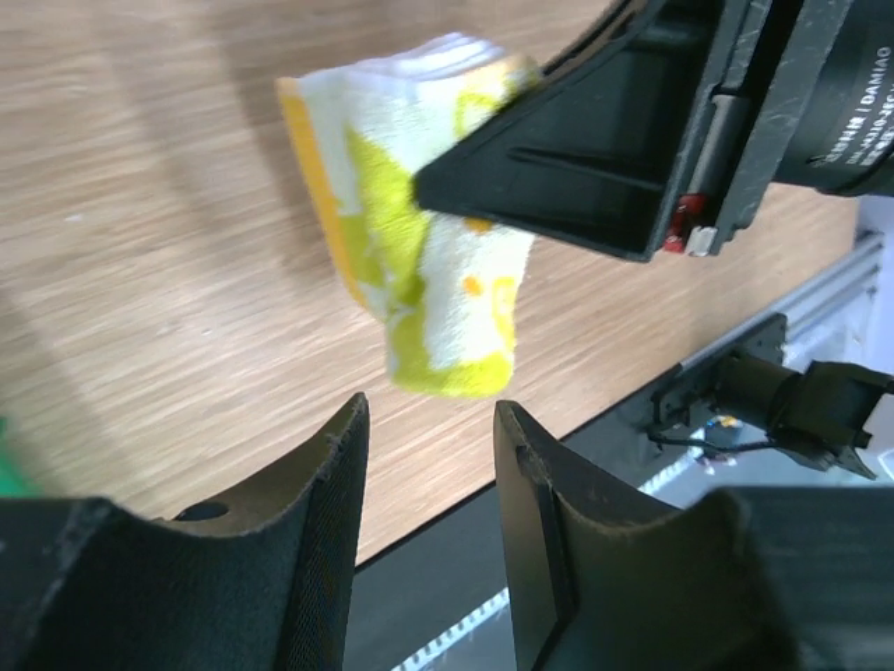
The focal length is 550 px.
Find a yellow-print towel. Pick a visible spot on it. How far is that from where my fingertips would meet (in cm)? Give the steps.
Where the fingertips would meet: at (435, 406), depth ≈ 14.9 cm
Yellow-print towel: at (436, 276), depth ≈ 19.3 cm
Ahead = object depth − fingertip depth = 19.3 − 14.9 = 4.4 cm
Right of the fingertips ≈ -0.1 cm
Down from the fingertips ≈ -4.0 cm
Total distance = √(ahead² + right² + down²) = √(4.4² + (-0.1)² + (-4.0)²) = 5.9 cm
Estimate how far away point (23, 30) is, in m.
0.21
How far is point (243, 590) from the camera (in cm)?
5.2
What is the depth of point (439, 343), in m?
0.19
